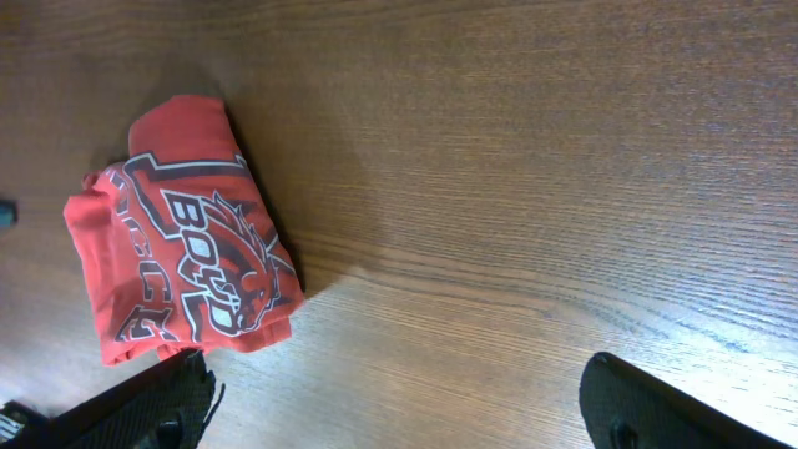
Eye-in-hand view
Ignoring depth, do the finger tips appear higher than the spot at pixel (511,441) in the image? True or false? True
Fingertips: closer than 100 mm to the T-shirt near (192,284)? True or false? False
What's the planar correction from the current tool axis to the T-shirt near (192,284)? 135 mm to the left and 77 mm down
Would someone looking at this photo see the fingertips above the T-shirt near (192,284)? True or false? False
